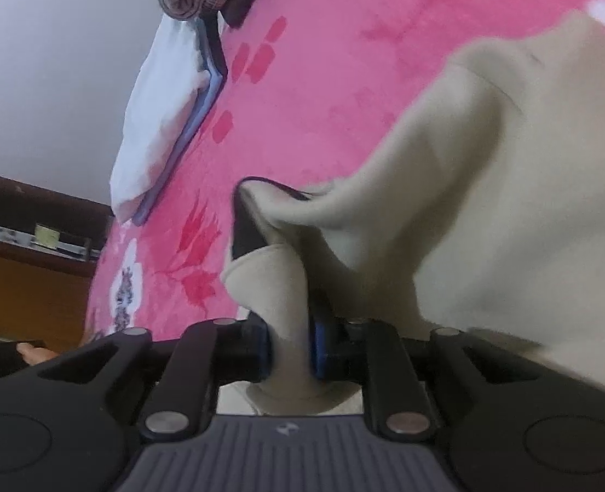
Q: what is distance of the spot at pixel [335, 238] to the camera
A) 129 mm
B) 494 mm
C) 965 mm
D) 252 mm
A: A
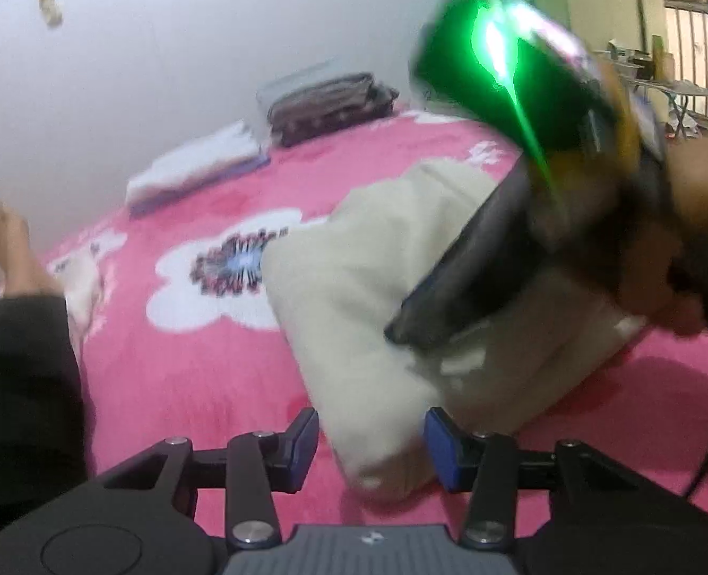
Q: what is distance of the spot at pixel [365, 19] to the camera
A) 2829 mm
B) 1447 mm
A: B
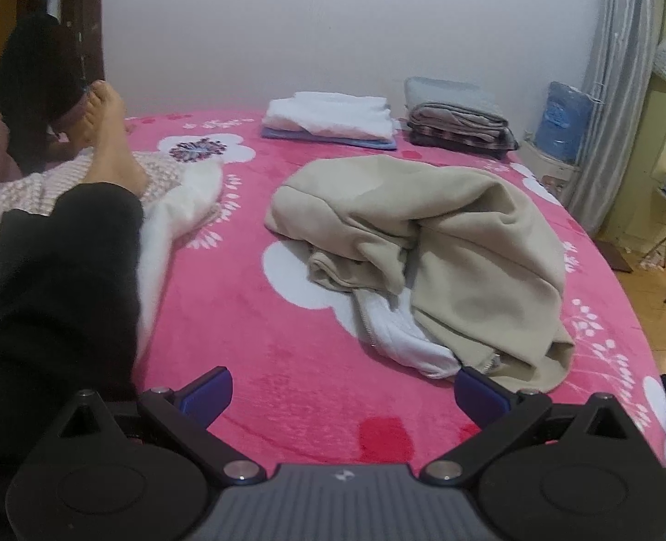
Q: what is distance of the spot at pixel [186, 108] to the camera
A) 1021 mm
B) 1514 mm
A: B
